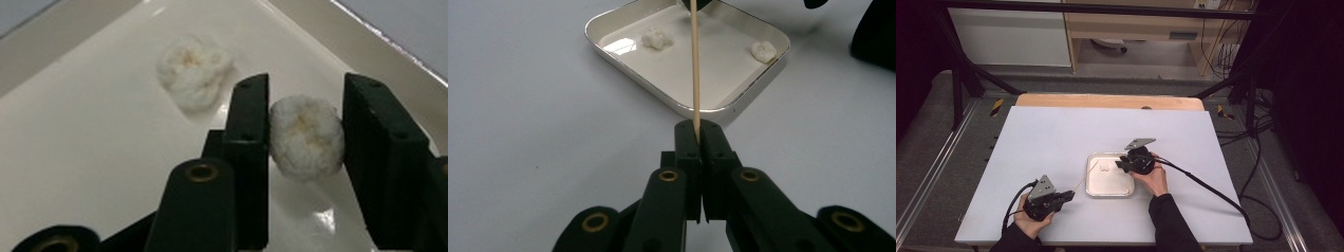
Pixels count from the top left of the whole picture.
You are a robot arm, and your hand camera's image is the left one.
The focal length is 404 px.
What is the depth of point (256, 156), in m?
0.07
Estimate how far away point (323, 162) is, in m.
0.09
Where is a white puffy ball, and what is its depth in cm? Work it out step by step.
Pixel: (306, 136)
Edge pixels: (307, 96), (307, 180)
Size in the image = 180 - 96 = 84 px
Real size ≈ 2.0 cm
Distance from the camera = focal length · real size / size in the image = 404 · 2.0 / 84 = 9.6 cm
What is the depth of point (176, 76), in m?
0.14
